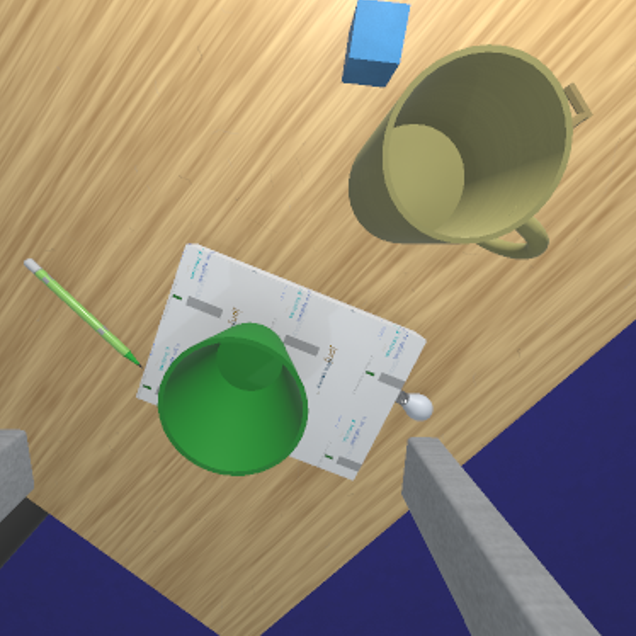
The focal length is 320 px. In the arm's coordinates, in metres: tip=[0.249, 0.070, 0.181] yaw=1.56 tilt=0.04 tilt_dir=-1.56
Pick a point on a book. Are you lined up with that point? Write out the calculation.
Book: pixel (317, 337)
Where the gripper would land: (260, 333)
Offset right in the picture ≈ 0.042 m
Offset up in the picture ≈ -0.010 m
Picture right, in the arm's axes = (cos(yaw), sin(yaw)) = (cos(1.56), sin(1.56)) = (0.011, 1.000)
Picture up, in the arm's axes = (-sin(yaw), cos(yaw)) = (-1.000, 0.011)
Move = offset right × picture right + offset up × picture up = 0.042 × (0.011, 1.000) + (-0.010) × (-1.000, 0.011) = (0.010, 0.042) m
Target = tip + move = (0.249, 0.070) + (0.010, 0.042) = (0.259, 0.112) m
Distance to move = √(0.010² + 0.042²) = 0.043 m
Lined up (within 0.02 m)? 0.043 ≥ 0.02, so no
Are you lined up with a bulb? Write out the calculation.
Bulb: pixel (415, 405)
Where the gripper would land: (260, 333)
Offset right in the picture ≈ 0.128 m
Offset up in the picture ≈ -0.068 m
Picture right, in the arm's axes = (cos(yaw), sin(yaw)) = (cos(1.56), sin(1.56)) = (0.011, 1.000)
Picture up, in the arm's axes = (-sin(yaw), cos(yaw)) = (-1.000, 0.011)
Move = offset right × picture right + offset up × picture up = 0.128 × (0.011, 1.000) + (-0.068) × (-1.000, 0.011) = (0.069, 0.127) m
Target = tip + move = (0.249, 0.070) + (0.069, 0.127) = (0.318, 0.197) m
Distance to move = √(0.069² + 0.127²) = 0.145 m
Lined up (within 0.02 m)? 0.145 ≥ 0.02, so no
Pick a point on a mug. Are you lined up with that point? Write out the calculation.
Mug: pixel (466, 153)
Where the gripper would land: (260, 333)
Offset right in the picture ≈ 0.145 m
Offset up in the picture ≈ 0.129 m
Picture right, in the arm's axes = (cos(yaw), sin(yaw)) = (cos(1.56), sin(1.56)) = (0.011, 1.000)
Picture up, in the arm's axes = (-sin(yaw), cos(yaw)) = (-1.000, 0.011)
Move = offset right × picture right + offset up × picture up = 0.145 × (0.011, 1.000) + 0.129 × (-1.000, 0.011) = (-0.127, 0.146) m
Target = tip + move = (0.249, 0.070) + (-0.127, 0.146) = (0.122, 0.216) m
Distance to move = √((-0.127)² + 0.146²) = 0.194 m
Lined up (within 0.02 m)? 0.194 ≥ 0.02, so no
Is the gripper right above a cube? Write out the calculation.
Cube: pixel (374, 43)
Where the gripper would land: (260, 333)
Offset right in the picture ≈ 0.069 m
Offset up in the picture ≈ 0.188 m
Picture right, in the arm's axes = (cos(yaw), sin(yaw)) = (cos(1.56), sin(1.56)) = (0.011, 1.000)
Picture up, in the arm's axes = (-sin(yaw), cos(yaw)) = (-1.000, 0.011)
Move = offset right × picture right + offset up × picture up = 0.069 × (0.011, 1.000) + 0.188 × (-1.000, 0.011) = (-0.187, 0.071) m
Target = tip + move = (0.249, 0.070) + (-0.187, 0.071) = (0.062, 0.141) m
Distance to move = √((-0.187)² + 0.071²) = 0.200 m
Lined up (within 0.02 m)? 0.200 ≥ 0.02, so no
